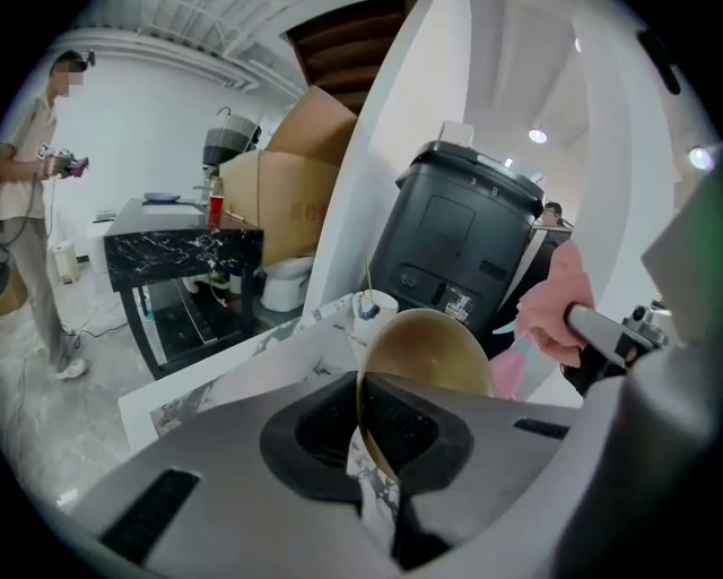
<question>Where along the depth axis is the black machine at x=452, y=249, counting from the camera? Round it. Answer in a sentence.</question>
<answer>I'd estimate 52 centimetres.</answer>
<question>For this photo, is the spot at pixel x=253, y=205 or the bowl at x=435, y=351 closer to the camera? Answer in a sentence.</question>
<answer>The bowl at x=435, y=351 is closest.</answer>
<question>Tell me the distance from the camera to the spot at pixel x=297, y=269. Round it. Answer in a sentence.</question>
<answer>The camera is 92 centimetres from the spot at pixel x=297, y=269.</answer>
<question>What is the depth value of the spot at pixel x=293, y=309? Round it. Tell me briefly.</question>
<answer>Looks like 109 centimetres.</answer>
